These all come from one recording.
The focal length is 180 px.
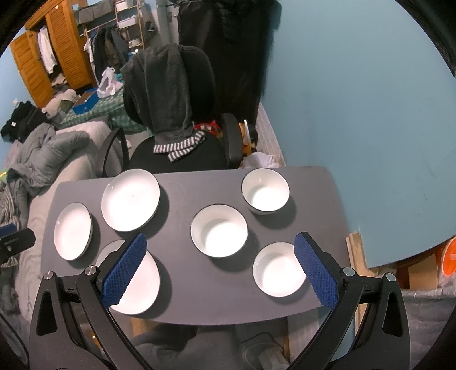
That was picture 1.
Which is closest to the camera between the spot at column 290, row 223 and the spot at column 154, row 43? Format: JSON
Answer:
{"result": "spot at column 290, row 223"}
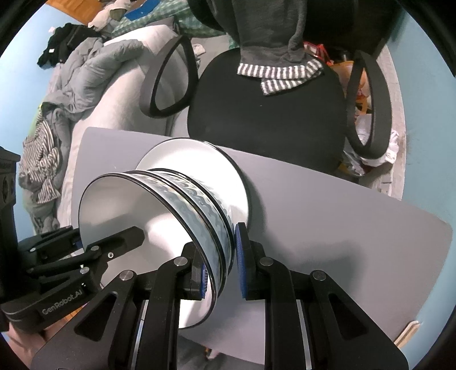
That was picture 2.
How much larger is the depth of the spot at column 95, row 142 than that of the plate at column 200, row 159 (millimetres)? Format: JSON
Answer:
{"result_mm": 149}
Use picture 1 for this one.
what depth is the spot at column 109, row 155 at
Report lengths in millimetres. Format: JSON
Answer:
{"result_mm": 1108}
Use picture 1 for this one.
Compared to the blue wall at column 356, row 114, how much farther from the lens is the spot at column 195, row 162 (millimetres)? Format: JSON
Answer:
{"result_mm": 450}
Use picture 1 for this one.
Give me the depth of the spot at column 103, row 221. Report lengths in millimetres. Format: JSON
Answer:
{"result_mm": 392}
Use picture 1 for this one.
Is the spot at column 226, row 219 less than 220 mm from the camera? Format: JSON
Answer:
{"result": false}
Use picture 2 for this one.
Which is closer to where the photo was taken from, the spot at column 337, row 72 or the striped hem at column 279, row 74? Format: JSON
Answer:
{"result": "striped hem at column 279, row 74"}
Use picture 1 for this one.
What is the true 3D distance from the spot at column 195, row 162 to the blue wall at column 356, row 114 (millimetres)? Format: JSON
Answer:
{"result_mm": 637}
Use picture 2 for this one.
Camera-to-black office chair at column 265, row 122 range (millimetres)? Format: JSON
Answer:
{"result_mm": 447}
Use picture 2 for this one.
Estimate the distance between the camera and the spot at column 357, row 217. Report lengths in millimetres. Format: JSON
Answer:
{"result_mm": 183}
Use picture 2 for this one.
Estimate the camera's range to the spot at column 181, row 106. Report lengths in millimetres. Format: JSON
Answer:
{"result_mm": 495}
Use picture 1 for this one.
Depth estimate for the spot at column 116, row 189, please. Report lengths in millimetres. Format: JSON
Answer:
{"result_mm": 417}
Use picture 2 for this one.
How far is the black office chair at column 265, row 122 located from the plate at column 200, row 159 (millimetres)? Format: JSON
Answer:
{"result_mm": 329}
